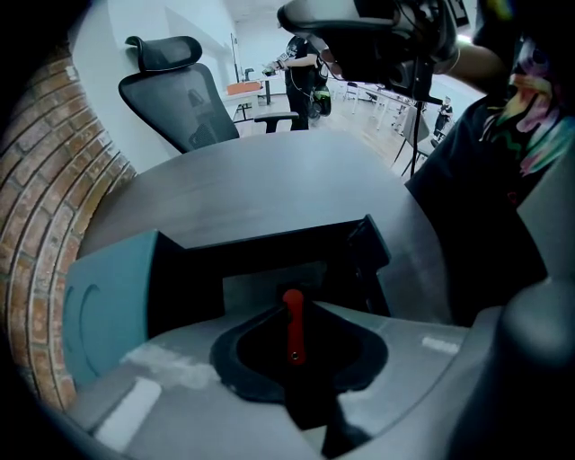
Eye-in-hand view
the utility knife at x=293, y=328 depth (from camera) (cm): 9
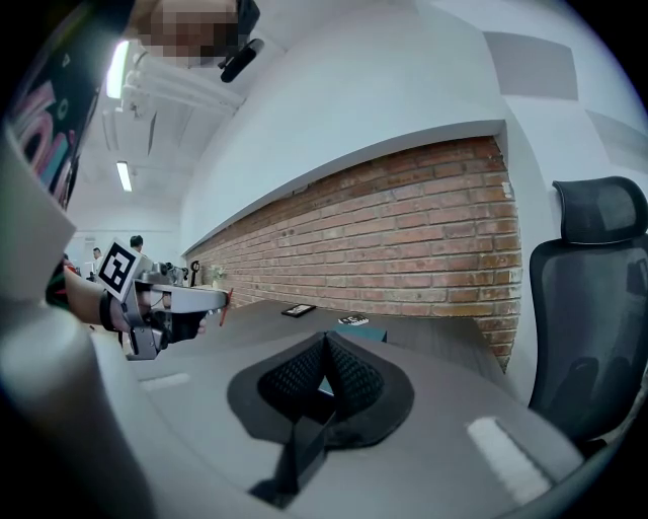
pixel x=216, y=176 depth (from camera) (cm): 135
